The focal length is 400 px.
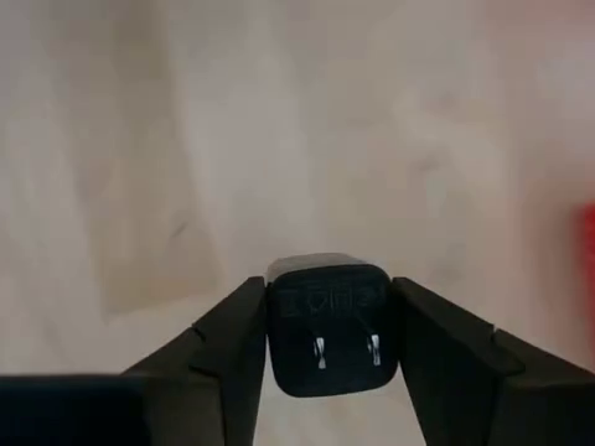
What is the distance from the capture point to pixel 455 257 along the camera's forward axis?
180 mm

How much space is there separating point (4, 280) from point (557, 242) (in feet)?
0.779

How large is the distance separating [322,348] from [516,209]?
137 mm

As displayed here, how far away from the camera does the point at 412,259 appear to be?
0.177 metres

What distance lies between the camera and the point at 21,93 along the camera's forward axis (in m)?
0.155

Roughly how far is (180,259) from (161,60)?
8.2cm

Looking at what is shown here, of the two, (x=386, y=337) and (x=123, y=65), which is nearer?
(x=386, y=337)

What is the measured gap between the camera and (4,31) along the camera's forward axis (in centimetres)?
15.5

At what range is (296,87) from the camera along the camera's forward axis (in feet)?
0.560

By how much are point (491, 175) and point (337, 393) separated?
134 mm

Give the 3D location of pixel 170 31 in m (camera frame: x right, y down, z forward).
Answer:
(-0.052, -0.079, 0.164)

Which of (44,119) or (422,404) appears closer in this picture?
(422,404)

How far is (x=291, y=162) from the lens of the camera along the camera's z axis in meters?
0.170

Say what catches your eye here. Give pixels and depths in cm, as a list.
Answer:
- black plug adapter (325, 325): 9.1 cm

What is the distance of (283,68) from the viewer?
0.558 feet

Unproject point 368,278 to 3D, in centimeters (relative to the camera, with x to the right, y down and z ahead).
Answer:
(1.6, 1.3, 9.3)

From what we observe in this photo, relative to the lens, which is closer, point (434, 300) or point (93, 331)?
point (434, 300)

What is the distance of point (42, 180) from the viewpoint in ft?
0.511
